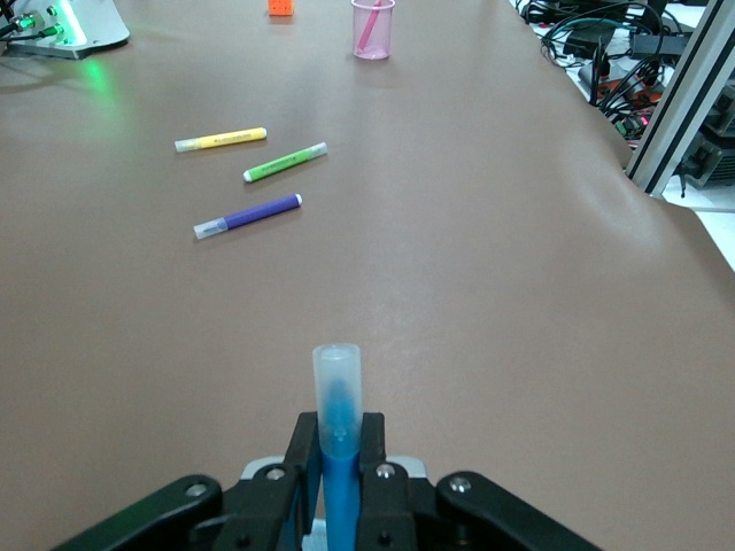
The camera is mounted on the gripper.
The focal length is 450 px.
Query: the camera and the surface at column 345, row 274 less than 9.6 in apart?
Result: nope
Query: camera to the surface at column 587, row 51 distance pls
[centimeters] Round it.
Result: about 101 cm
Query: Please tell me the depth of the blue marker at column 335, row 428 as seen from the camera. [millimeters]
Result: about 147 mm
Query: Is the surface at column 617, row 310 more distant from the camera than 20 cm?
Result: yep
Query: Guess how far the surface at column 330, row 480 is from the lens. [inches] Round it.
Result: about 6 in
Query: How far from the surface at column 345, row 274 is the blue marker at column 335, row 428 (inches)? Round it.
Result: about 13 in
